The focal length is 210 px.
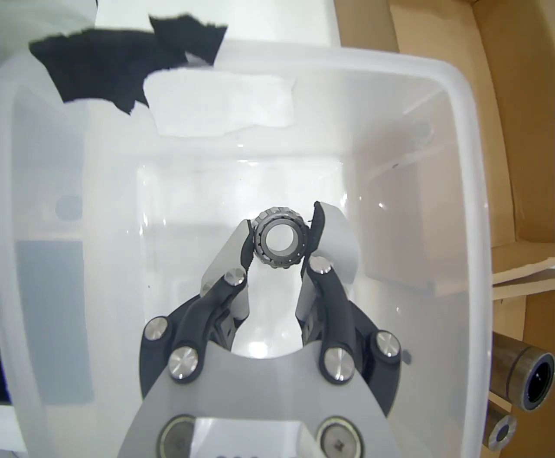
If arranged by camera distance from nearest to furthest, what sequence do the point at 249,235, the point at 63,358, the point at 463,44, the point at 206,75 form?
the point at 206,75 → the point at 249,235 → the point at 63,358 → the point at 463,44

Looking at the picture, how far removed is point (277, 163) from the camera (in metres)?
0.17

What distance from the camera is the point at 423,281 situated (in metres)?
0.11

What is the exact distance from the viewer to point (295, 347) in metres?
0.17

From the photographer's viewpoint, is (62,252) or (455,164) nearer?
(455,164)

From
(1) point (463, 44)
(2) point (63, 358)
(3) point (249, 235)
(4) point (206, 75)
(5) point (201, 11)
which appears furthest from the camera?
(1) point (463, 44)

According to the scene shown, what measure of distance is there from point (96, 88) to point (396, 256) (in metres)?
0.18

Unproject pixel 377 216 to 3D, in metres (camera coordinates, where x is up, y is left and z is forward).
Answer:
(0.003, -0.077, 0.148)

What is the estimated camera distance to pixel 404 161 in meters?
0.12

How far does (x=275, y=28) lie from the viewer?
0.581 feet

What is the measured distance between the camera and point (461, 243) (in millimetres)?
92

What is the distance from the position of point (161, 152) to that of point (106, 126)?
0.154 feet

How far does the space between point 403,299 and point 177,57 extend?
17.1cm

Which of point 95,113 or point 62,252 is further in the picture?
point 62,252

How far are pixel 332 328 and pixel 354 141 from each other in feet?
0.45

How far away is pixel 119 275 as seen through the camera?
152mm

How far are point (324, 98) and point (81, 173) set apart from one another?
0.18 meters

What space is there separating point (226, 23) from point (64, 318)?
0.27 m

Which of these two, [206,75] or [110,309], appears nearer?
[206,75]

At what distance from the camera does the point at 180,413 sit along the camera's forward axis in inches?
1.87

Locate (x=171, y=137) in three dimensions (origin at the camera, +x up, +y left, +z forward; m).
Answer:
(0.052, 0.063, 0.129)

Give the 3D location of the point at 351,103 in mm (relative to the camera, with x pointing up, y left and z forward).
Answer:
(62, -43, 108)

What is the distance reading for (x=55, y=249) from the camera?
0.478 feet
